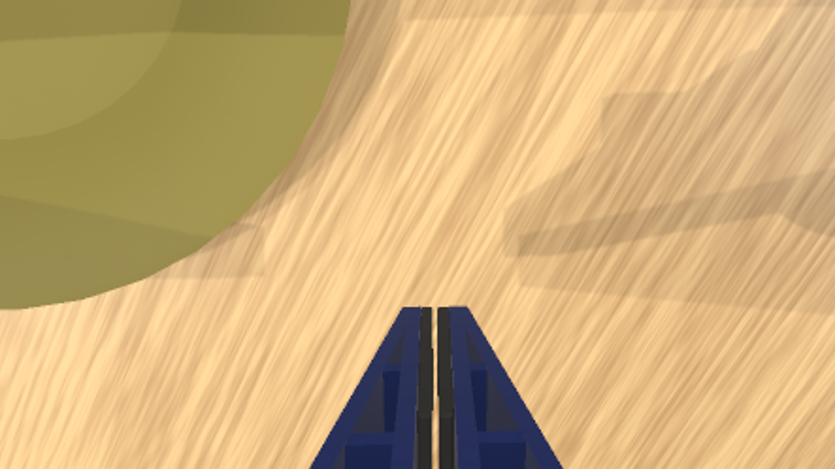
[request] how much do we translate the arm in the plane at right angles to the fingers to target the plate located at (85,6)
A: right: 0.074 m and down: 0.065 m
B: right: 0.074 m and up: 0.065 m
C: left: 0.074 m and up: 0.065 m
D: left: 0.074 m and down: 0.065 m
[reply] C
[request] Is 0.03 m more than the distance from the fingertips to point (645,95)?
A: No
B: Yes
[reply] A
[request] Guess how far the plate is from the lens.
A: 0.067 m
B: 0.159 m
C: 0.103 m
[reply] B
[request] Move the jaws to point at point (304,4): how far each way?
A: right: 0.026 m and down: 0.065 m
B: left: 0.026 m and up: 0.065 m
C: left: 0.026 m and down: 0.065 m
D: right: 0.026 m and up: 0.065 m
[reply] B
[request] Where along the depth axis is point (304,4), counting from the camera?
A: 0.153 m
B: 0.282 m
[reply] A
